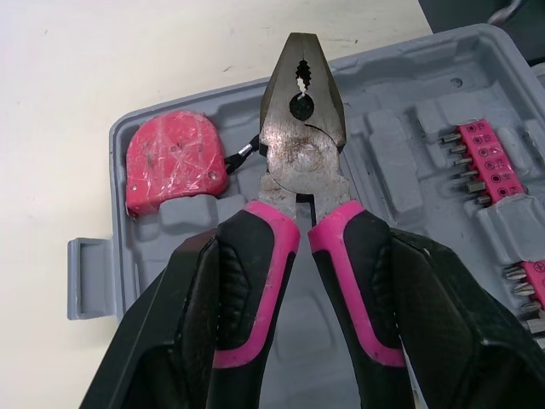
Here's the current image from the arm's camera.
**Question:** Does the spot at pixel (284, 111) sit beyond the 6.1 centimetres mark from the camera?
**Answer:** yes

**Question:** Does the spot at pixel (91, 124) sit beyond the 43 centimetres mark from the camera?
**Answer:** no

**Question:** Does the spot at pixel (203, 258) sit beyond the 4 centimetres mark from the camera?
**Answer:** yes

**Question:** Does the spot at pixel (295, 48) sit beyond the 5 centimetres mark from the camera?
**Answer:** yes

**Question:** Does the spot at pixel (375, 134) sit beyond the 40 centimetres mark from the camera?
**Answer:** no

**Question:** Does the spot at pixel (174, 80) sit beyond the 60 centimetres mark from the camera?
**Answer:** no

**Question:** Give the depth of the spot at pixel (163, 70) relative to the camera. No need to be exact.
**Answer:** Looks like 25 centimetres.

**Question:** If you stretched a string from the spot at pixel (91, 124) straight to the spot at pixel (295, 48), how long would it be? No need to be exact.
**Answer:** 19 centimetres

